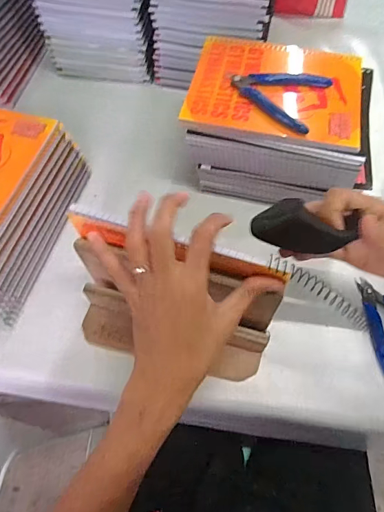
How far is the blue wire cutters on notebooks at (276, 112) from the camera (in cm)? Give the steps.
Endpoints: (230, 83), (333, 83)
Actual size ≈ 12.0 cm
Size in pixels = 333 - 230 = 103 px
Focal length ≈ 380 px
Depth = focal length * actual size / size in pixels = 380 * 12.0 / 103 = 44.3 cm
